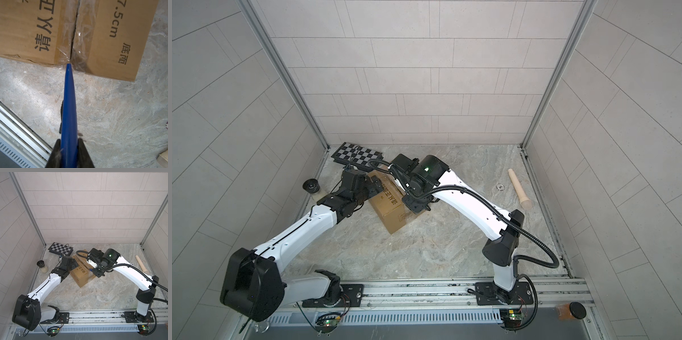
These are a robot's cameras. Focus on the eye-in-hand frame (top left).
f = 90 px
**Distance of the surface at (x=136, y=109) from the lens? Use a full sentence.**
The distance between the camera and the surface at (x=136, y=109) comes out to 39.6 cm.

**distance from the surface at (x=59, y=152) to the surface at (x=45, y=83)? Use a full sentence.**
A straight line from the surface at (x=59, y=152) to the surface at (x=45, y=83) would be 26.8 cm long.

**distance the surface at (x=93, y=142) and the surface at (x=138, y=86)
Use a full sentence.**
The surface at (x=93, y=142) and the surface at (x=138, y=86) are 26.2 cm apart.

**Please compute the straight-line distance between the surface at (x=115, y=83) and the surface at (x=163, y=34). Use a full sentence.**
From the surface at (x=115, y=83) to the surface at (x=163, y=34) it is 21.0 cm.

**What's the depth to the surface at (x=163, y=34)? Use a full sentence.**
The distance between the camera and the surface at (x=163, y=34) comes out to 37.7 cm.

**How much farther from the viewer is the surface at (x=115, y=83) than the surface at (x=59, y=152)? Use a full sentence.**
The surface at (x=115, y=83) sits deeper in the scene than the surface at (x=59, y=152), by 29.9 cm.

**Is the surface at (x=138, y=86) further back in the scene than the surface at (x=45, y=83)? (yes/no)**
yes

**Depth to the surface at (x=93, y=142), please. Use a full sentence.**
From where the picture was taken, the surface at (x=93, y=142) is about 37.4 cm away.

